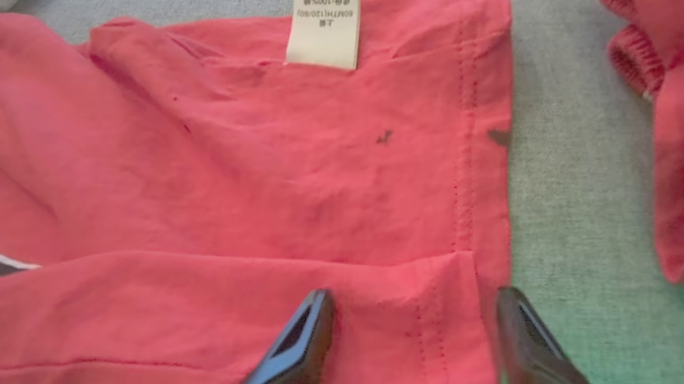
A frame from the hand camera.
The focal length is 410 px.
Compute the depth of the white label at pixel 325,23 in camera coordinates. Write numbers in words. Seventeen centimetres
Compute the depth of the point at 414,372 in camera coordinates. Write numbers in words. Nine centimetres
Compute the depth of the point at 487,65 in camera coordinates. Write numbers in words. Fifteen centimetres
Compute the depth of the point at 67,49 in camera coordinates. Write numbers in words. Nineteen centimetres
